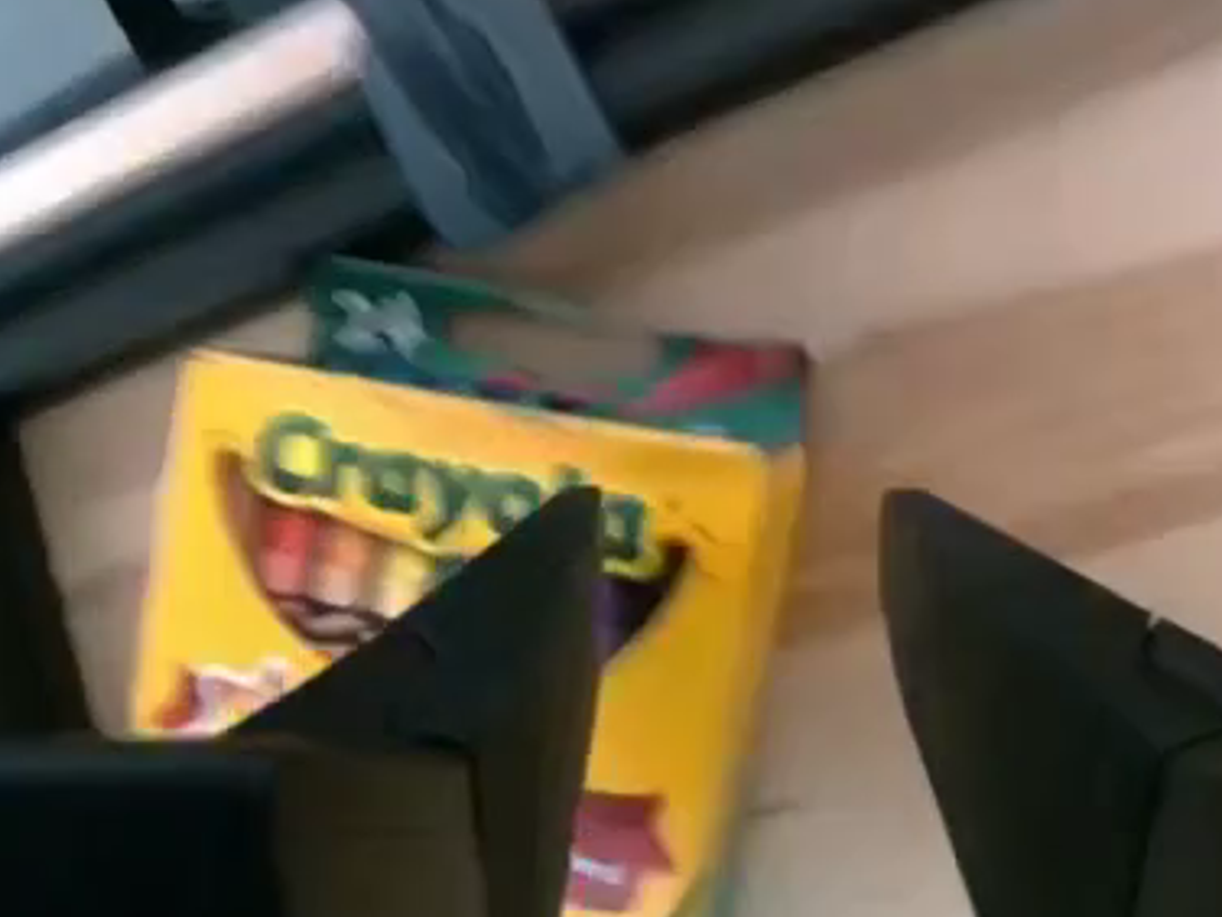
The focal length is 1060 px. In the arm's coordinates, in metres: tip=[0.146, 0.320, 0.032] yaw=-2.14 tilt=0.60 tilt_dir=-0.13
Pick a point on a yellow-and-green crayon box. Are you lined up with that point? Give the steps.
Yellow-and-green crayon box: at (690, 668)
Going straight down, the gripper lands at: (755, 544)
Gap right in the image ≈ -0.007 m
Gap up in the image ≈ -0.013 m
Image right, in the arm's axes = (cos(yaw), sin(yaw)) = (cos(-2.14), sin(-2.14)) = (-0.539, -0.842)
Image up, in the arm's axes = (-sin(yaw), cos(yaw)) = (0.842, -0.539)
Move = gap right × image right + gap up × image up = -0.007 × (-0.539, -0.842) + (-0.013) × (0.842, -0.539) = (-0.007, 0.013) m
Goal = tip + move = (0.146, 0.320) + (-0.007, 0.013) = (0.139, 0.333) m
Distance to move = √((-0.007)² + 0.013²) = 0.015 m
Lined up (within 0.02 m)? 0.015 < 0.02, so yes
